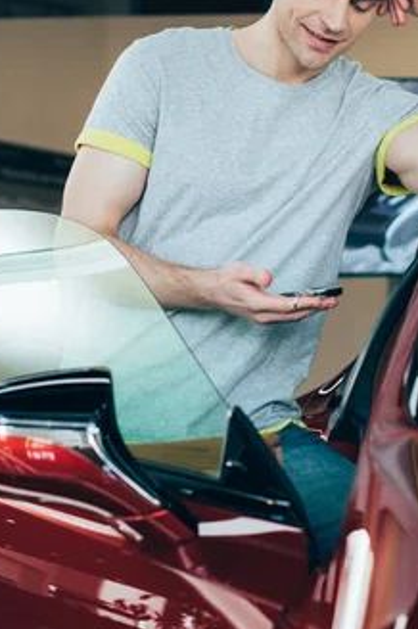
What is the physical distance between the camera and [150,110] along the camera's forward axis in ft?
5.98

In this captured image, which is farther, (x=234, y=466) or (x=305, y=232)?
(x=305, y=232)

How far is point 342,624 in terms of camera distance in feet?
3.11

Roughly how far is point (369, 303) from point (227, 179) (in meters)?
6.11

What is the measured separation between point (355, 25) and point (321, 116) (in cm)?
13

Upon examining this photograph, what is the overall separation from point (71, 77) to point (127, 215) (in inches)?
224

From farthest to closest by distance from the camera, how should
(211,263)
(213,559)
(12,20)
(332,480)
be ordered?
(12,20) → (211,263) → (332,480) → (213,559)

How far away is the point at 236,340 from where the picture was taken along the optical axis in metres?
1.72

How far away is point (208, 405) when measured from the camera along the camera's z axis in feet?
4.02

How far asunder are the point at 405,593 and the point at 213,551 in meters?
0.19

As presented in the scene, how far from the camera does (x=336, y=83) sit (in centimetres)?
191

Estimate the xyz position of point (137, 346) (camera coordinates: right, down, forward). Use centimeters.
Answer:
(-7, 3, 126)

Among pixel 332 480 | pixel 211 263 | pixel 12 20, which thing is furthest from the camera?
pixel 12 20

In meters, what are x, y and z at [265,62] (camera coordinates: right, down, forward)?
(0.08, -0.35, 1.90)

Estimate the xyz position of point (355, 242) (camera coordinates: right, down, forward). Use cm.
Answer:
(79, -39, 723)

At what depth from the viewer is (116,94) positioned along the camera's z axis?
6.00 feet

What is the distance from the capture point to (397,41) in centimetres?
729

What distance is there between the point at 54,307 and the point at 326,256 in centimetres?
61

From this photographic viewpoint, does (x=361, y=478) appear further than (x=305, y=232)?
No

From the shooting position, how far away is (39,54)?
7.33m

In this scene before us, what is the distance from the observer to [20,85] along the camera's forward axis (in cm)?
746

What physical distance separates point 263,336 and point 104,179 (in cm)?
30
